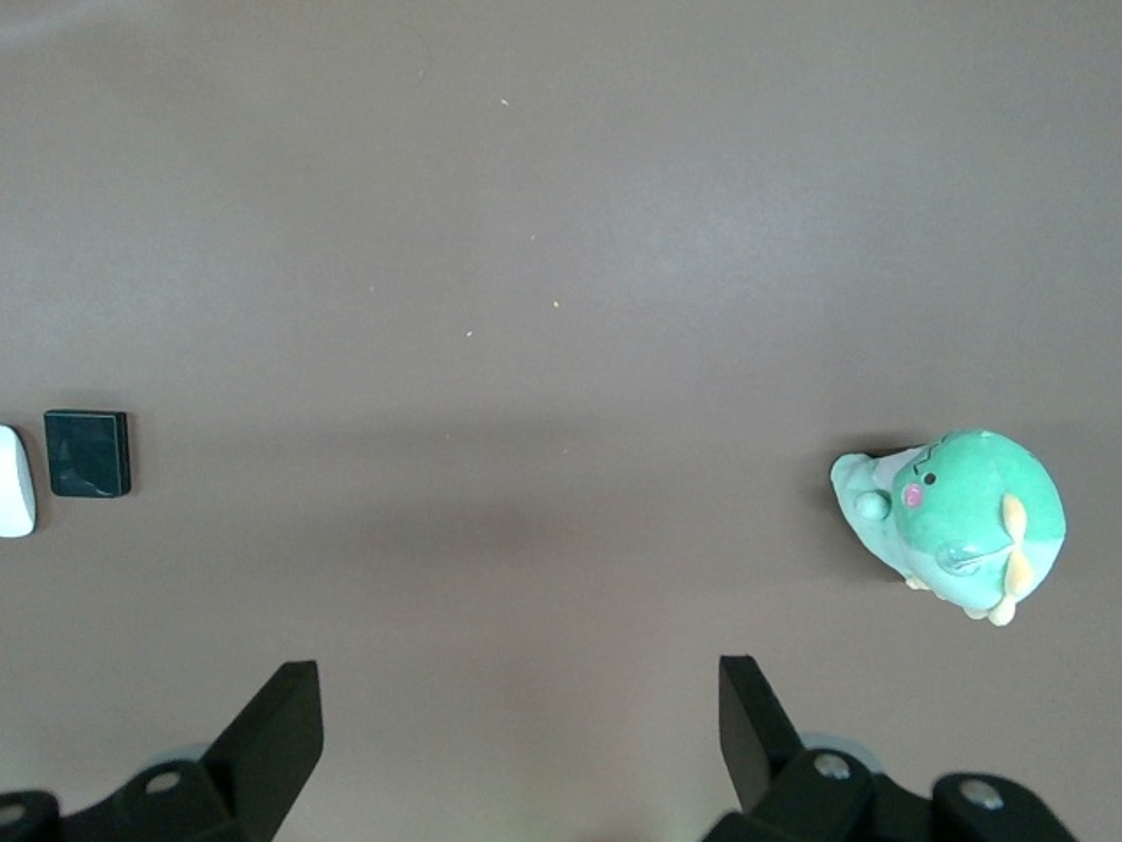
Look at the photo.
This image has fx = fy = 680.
what depth is the phone at
(in millimetres)
=> 639 mm
What's the grasp width for the phone? (in millimetres)
=> 76 mm
depth of the green plush dinosaur
(in millimetres)
=> 446 mm
